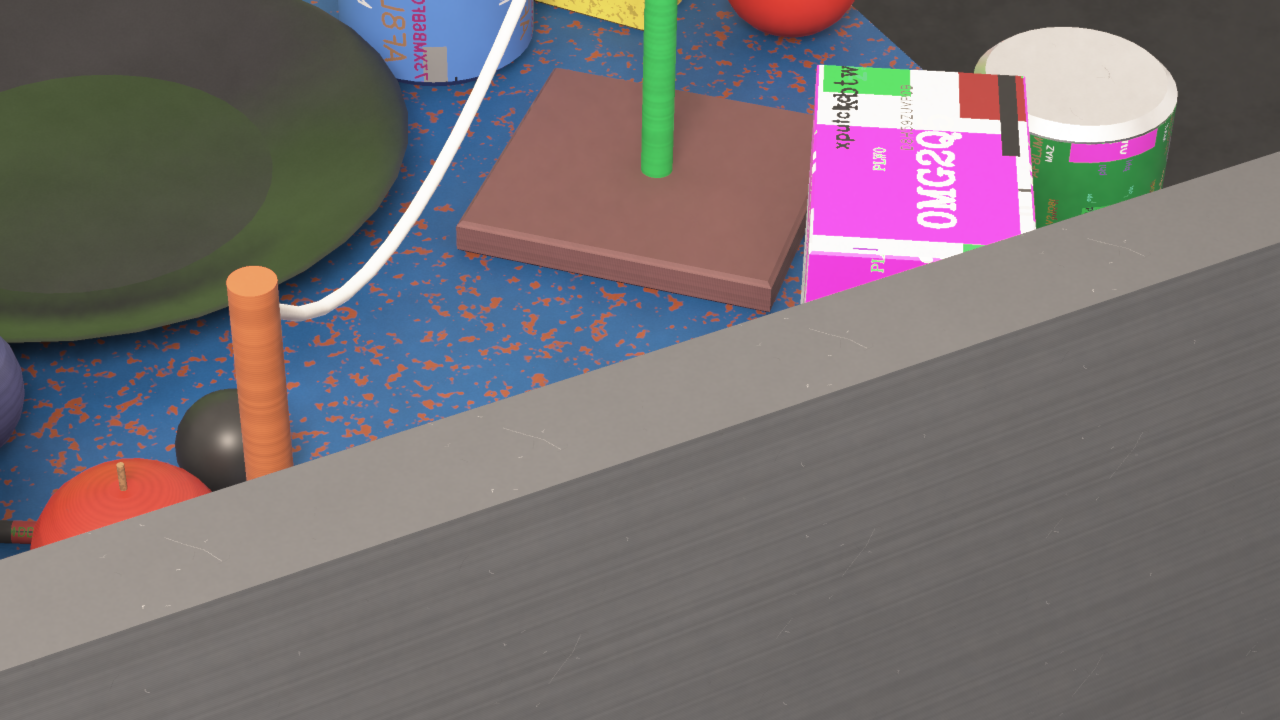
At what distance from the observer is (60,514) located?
0.850 meters

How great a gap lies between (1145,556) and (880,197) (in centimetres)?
36.3

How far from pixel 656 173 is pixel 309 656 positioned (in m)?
0.720

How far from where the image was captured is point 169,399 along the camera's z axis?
983mm

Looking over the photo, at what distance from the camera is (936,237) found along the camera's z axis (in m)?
0.785

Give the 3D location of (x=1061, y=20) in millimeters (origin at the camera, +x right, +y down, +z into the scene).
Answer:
(386, -311, 2425)

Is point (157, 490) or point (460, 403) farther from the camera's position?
point (460, 403)

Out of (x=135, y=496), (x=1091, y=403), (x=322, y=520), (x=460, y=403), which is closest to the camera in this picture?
(x=322, y=520)

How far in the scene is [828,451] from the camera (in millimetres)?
391

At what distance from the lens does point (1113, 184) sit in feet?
3.119

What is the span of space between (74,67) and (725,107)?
283 mm

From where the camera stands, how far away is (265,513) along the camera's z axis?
0.362 meters

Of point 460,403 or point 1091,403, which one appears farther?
point 460,403

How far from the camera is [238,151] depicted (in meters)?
1.102

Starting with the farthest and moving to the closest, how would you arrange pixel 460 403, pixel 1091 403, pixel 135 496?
1. pixel 460 403
2. pixel 135 496
3. pixel 1091 403

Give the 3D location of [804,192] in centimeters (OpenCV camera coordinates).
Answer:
(6.6, -6.7, 106.7)

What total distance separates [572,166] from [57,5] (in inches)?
10.03

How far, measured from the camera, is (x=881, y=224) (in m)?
0.789

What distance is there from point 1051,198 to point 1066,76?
0.046m

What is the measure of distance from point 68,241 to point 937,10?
1497 mm

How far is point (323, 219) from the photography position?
104.4cm

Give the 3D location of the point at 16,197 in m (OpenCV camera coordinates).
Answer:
(-0.253, -0.066, 1.074)
